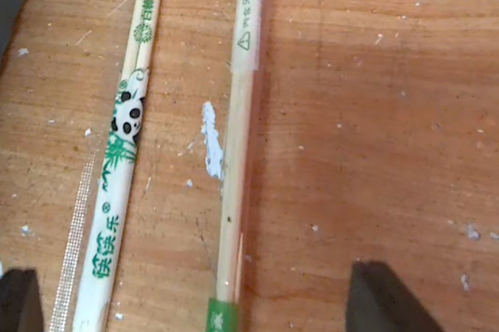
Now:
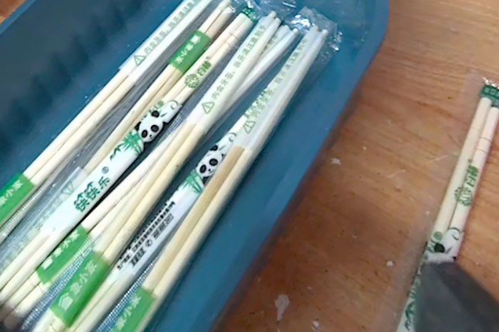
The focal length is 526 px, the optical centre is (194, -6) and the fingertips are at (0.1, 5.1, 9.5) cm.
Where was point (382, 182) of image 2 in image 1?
[71, 52]
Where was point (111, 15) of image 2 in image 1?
out of view
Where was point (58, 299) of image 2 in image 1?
out of view
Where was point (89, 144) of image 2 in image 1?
out of view
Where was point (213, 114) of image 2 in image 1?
out of view
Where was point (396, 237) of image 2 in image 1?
[90, 102]
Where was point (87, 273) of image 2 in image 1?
out of view
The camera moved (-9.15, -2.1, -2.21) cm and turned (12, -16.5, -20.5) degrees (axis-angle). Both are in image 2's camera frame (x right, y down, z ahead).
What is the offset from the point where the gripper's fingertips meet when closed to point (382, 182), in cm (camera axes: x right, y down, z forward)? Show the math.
Same point in image 1: (71, 52)
Lens distortion: small
With the camera's turn undone = (71, 52) rotated by (-12, 16.5, 20.5) degrees = (188, 141)
Disparity in x = 188 − 382 = -194 px
Pixels from centre = 188 − 194 = -6 px
Depth = (focal length × move right − pixels from centre × move ahead) ÷ disparity = (526 × (-9.15) − (-6) × (-2.21)) ÷ (-194) = (-4812.9 − 13.26) ÷ (-194) = -4826.16 ÷ (-194) = 24.9 cm
Right of the camera ≈ 8.9 cm
Down from the camera ≈ 8.3 cm
From the fingertips = (right, down, depth) − fingertips = (8.9, 8.3, 24.9) − (0.1, 5.1, 9.5) = (8.8, 3.2, 15.4) cm
Is that point where the fingertips would close? no
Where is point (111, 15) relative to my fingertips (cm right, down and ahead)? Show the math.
Same point in image 1: out of view, so can't triangulate
Depth ≈ 32.4 cm
Right of the camera = (x − centre x) × depth ÷ focal length = (111 − 194) × 32.4 ÷ 526 = -5.1 cm
Down from the camera = (y − centre y) × depth ÷ focal length = (15 − (-6)) × 32.4 ÷ 526 = 1.3 cm
From the fingertips = (right, down, depth) − fingertips = (-5.1, 1.3, 32.4) − (0.1, 5.1, 9.5) = (-5.2, -3.8, 22.9) cm
Is that point where the fingertips would close? no
